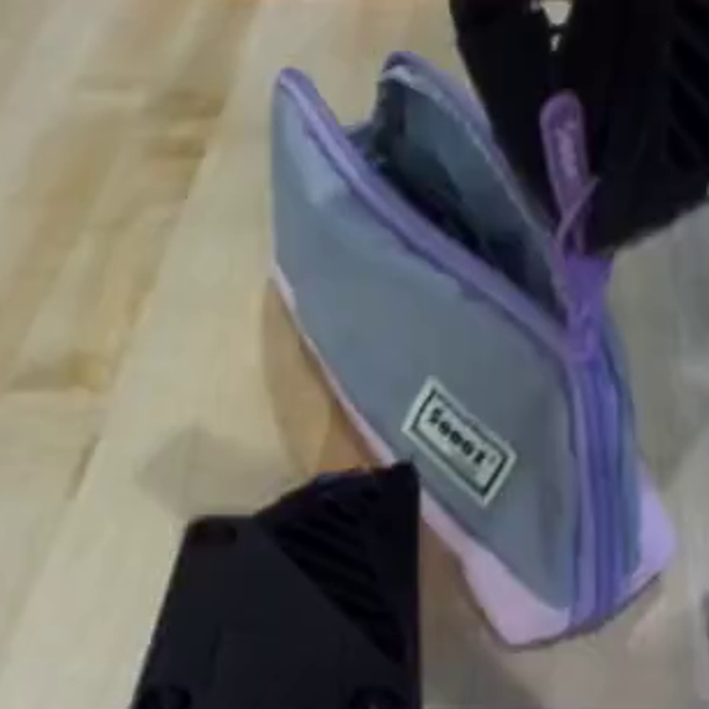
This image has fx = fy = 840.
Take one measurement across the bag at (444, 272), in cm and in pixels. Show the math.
Physical size: about 22.2 cm
Endpoints: (396, 53), (526, 642)
Apparent size = sqrt((526 - 396)^2 + (642 - 53)^2) = 603 px
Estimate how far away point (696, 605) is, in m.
0.286
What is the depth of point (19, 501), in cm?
31.7
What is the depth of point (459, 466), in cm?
26.2
